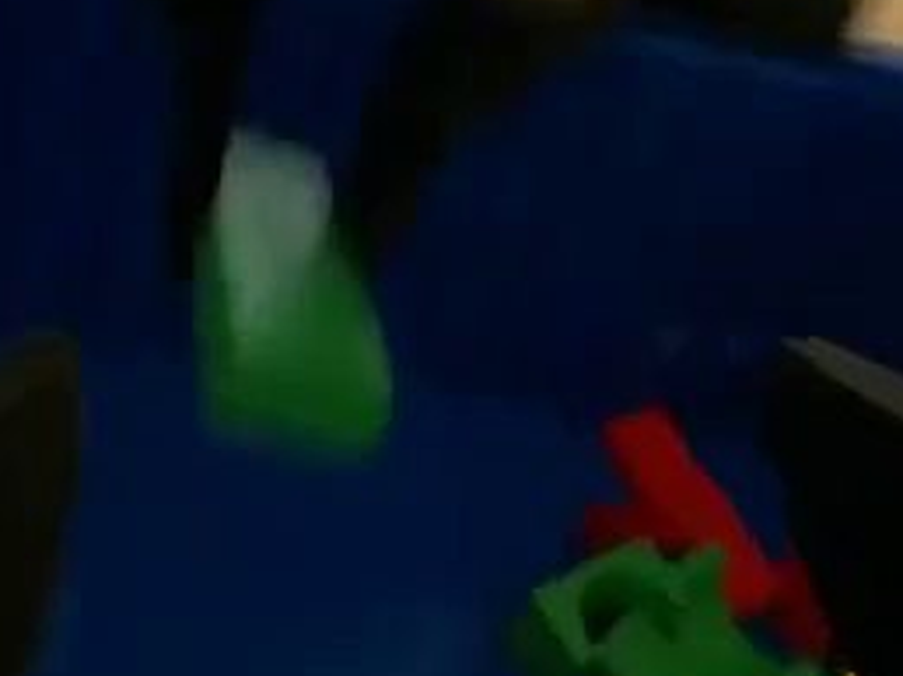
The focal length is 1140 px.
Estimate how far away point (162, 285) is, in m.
0.43
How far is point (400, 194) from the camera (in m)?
0.23
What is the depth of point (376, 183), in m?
0.23
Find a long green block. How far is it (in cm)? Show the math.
Pixel: (288, 341)
Endpoints: (195, 303), (366, 290)
Span in pixels = √((366 - 195)² + (303 - 290)²) = 171 px
True span ≈ 3.1 cm
Depth = focal length × true span / span in pixels = 1140 × 3.1 / 171 = 20.7 cm
